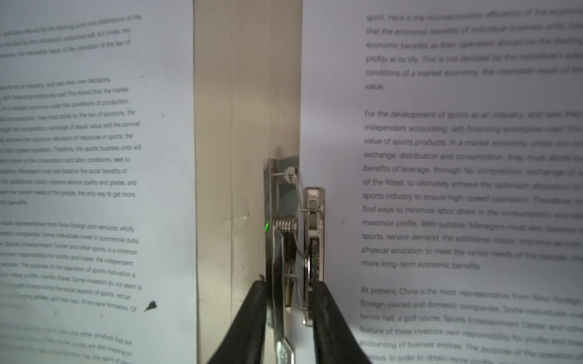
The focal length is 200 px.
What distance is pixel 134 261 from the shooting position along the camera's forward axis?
11.9 centimetres

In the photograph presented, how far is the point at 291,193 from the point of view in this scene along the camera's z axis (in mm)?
106

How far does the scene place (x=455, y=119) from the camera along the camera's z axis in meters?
0.10

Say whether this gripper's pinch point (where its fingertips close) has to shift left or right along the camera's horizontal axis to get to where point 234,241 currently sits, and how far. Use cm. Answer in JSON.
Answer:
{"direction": "left", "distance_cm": 3.0}

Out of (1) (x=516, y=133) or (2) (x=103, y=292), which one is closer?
(1) (x=516, y=133)

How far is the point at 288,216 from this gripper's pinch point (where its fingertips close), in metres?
0.03

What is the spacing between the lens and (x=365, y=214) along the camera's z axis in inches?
4.19

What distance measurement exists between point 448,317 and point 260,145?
0.420 ft

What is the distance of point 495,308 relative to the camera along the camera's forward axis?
10.1 cm

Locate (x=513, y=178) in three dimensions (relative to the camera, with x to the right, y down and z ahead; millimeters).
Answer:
(109, 1, 99)

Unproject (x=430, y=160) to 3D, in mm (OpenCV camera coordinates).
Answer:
(70, -8, 102)

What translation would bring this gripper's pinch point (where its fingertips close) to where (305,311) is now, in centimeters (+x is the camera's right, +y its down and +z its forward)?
(0.9, 1.6, 1.3)

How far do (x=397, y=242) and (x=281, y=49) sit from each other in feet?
0.37

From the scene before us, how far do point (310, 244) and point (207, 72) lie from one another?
10.4 centimetres

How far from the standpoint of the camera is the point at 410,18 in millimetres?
102

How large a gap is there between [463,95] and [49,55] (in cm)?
23.5

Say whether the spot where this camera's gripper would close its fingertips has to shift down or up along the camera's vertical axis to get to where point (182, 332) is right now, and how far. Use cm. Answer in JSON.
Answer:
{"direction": "down", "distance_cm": 3.4}

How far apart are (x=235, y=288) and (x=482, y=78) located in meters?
0.16

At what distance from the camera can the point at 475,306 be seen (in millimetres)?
102

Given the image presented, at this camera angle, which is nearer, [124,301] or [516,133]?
[516,133]

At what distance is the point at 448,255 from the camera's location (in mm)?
102

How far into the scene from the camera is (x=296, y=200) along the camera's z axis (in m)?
0.11

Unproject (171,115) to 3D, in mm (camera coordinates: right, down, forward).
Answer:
(-67, -33, 115)

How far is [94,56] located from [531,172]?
9.54 inches
